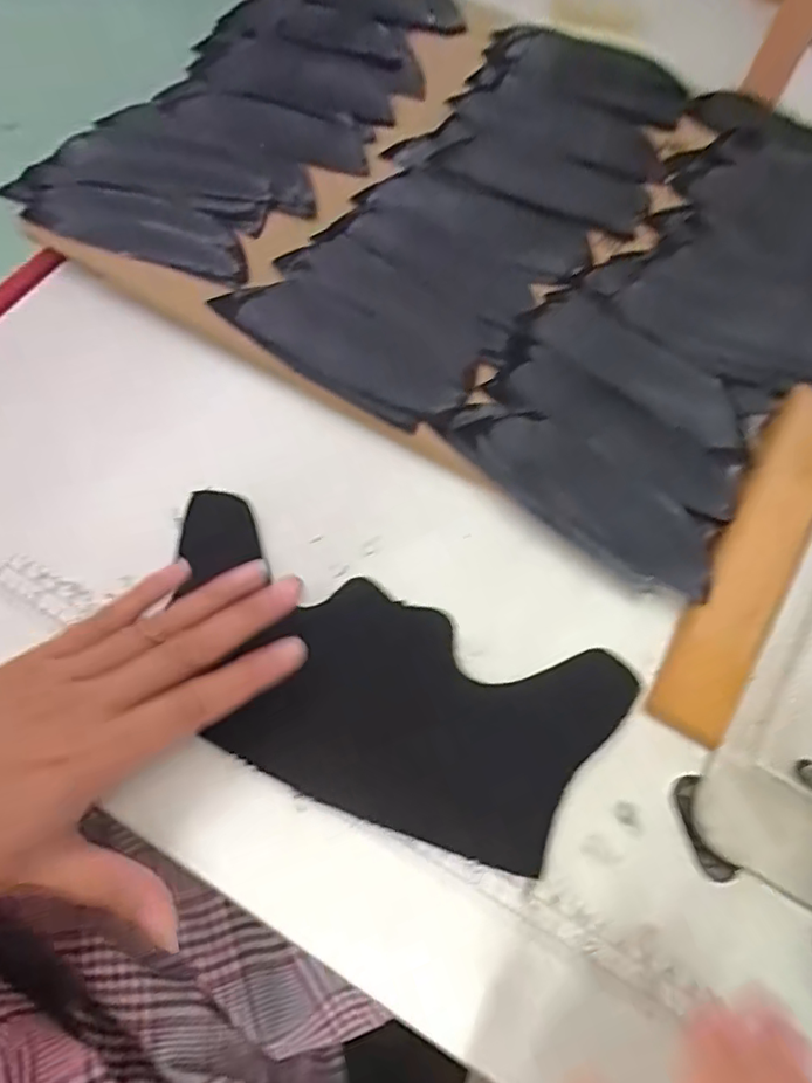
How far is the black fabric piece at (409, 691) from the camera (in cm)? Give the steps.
Endpoints: (179, 536), (621, 724)
True span: about 21.3 cm
Apparent span = sqrt((621 - 179)^2 + (724 - 536)^2) = 480 px
Focal length: about 670 px
Distance from the camera = focal length * true span / apparent span = 670 * 21.3 / 480 = 29.7 cm
